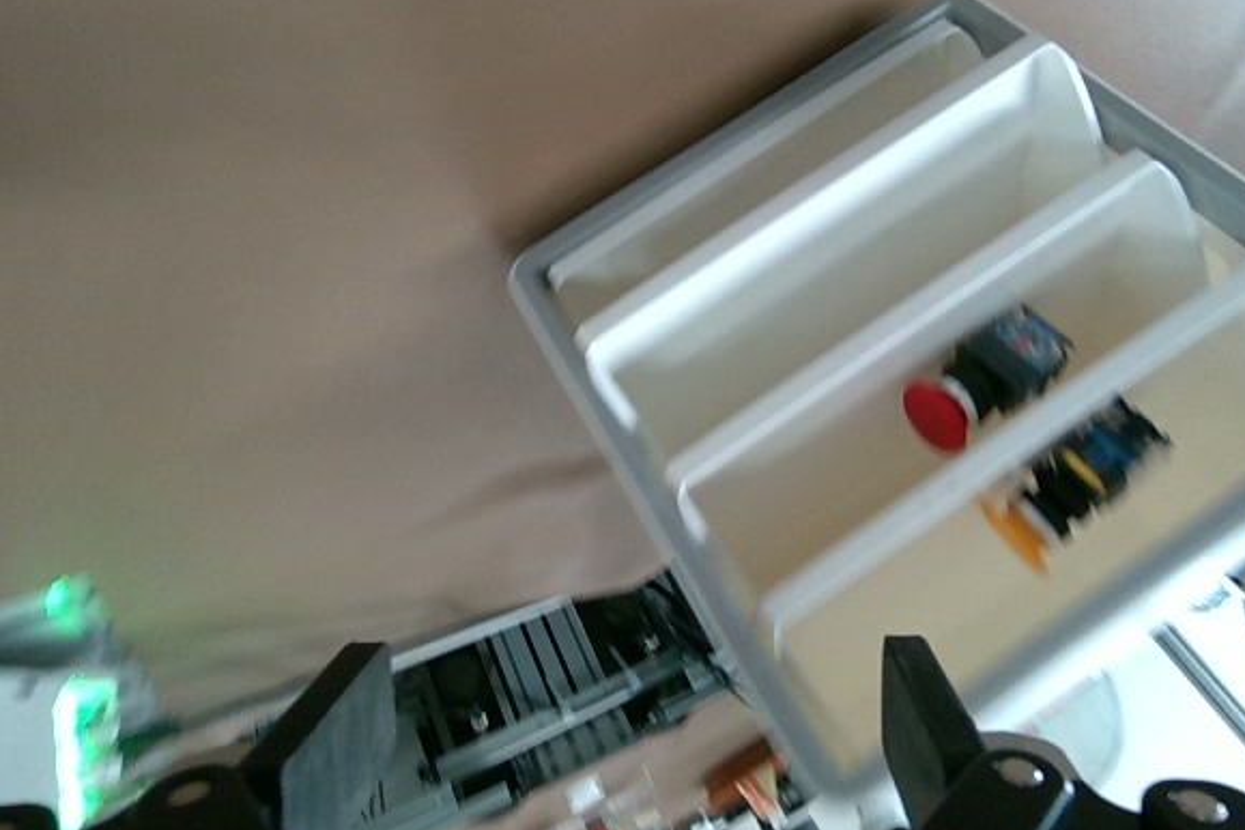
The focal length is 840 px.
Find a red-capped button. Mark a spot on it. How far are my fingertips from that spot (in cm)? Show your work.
Where the fingertips would meet: at (642, 657), depth ≈ 16.4 cm
Red-capped button: at (940, 416), depth ≈ 38.3 cm
Ahead = object depth - fingertip depth = 38.3 - 16.4 = 21.9 cm
Right of the fingertips ≈ 12.3 cm
Down from the fingertips ≈ -2.8 cm
Distance = √(ahead² + right² + down²) = √(21.9² + 12.3² + (-2.8)²) = 25.3 cm
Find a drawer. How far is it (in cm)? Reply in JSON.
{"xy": [818, 194], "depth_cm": 37.0}
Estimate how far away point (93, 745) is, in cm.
51.3
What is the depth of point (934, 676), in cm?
13.1
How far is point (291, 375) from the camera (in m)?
0.416
